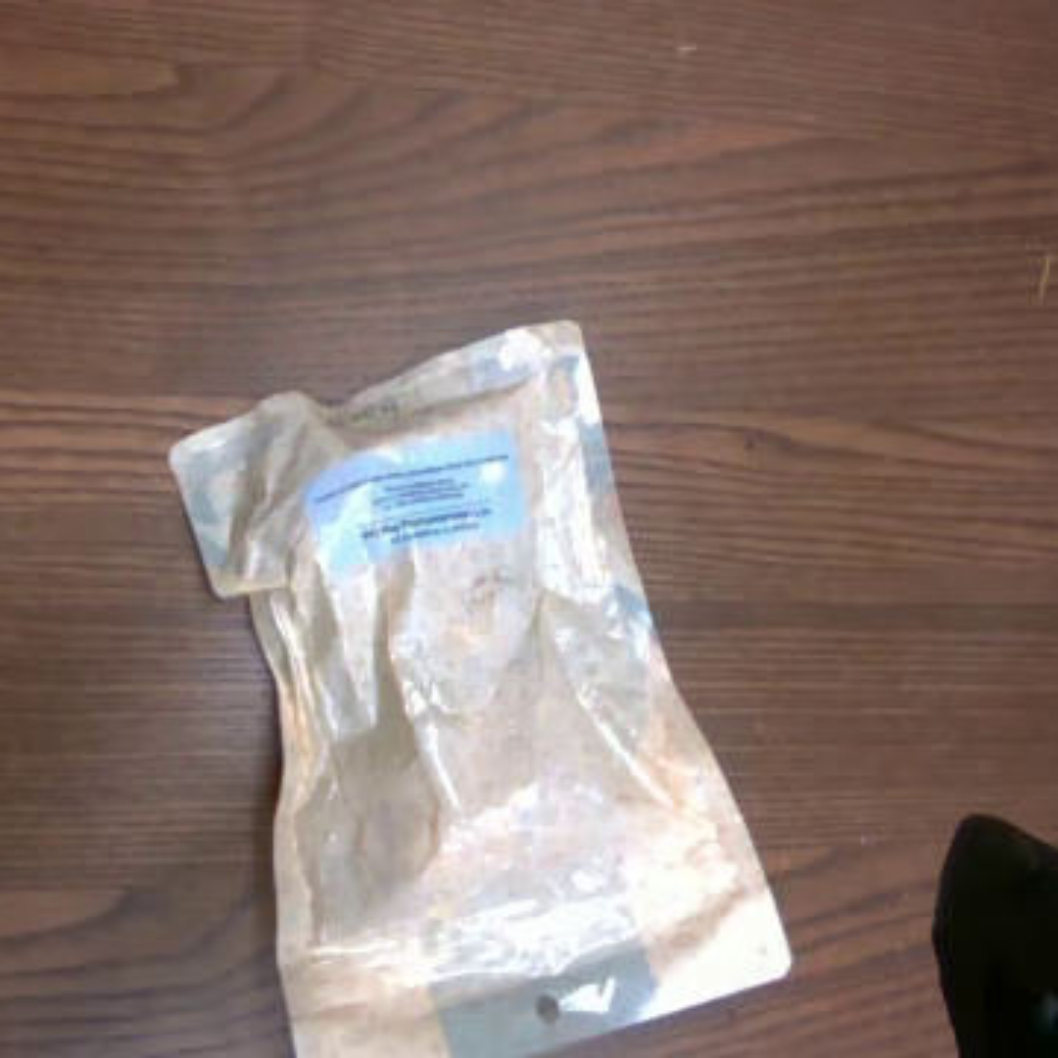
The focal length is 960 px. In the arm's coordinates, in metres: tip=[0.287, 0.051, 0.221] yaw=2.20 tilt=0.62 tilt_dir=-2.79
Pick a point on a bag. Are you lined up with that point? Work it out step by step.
Bag: pixel (527, 900)
Where the gripper would land if lowered straight down: (283, 728)
Gap right in the image ≈ 0.076 m
Gap up in the image ≈ -0.053 m
Image right, in the arm's axes = (cos(yaw), sin(yaw)) = (cos(2.20), sin(2.20)) = (-0.589, 0.808)
Image up, in the arm's axes = (-sin(yaw), cos(yaw)) = (-0.808, -0.589)
Move = gap right * image right + gap up * image up = 0.076 * (-0.589, 0.808) + (-0.053) * (-0.808, -0.589) = (-0.002, 0.093) m
New position = tip + move = (0.287, 0.051) + (-0.002, 0.093) = (0.285, 0.144) m
Distance to move = sqrt((-0.002)^2 + 0.093^2) = 0.093 m
Lined up (within 0.02 m)? 0.093 >= 0.02, so no
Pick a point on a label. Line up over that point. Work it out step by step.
Label: pixel (418, 495)
Where the gripper would land if lowered straight down: (283, 728)
Gap right in the image ≈ 0.040 m
Gap up in the image ≈ 0.074 m
Image right, in the arm's axes = (cos(yaw), sin(yaw)) = (cos(2.20), sin(2.20)) = (-0.589, 0.808)
Image up, in the arm's axes = (-sin(yaw), cos(yaw)) = (-0.808, -0.589)
Move = gap right * image right + gap up * image up = 0.040 * (-0.589, 0.808) + 0.074 * (-0.808, -0.589) = (-0.083, -0.011) m
New position = tip + move = (0.287, 0.051) + (-0.083, -0.011) = (0.204, 0.040) m
Distance to move = sqrt((-0.083)^2 + (-0.011)^2) = 0.084 m
Lined up already (within 0.02 m)? 0.084 >= 0.02, so no
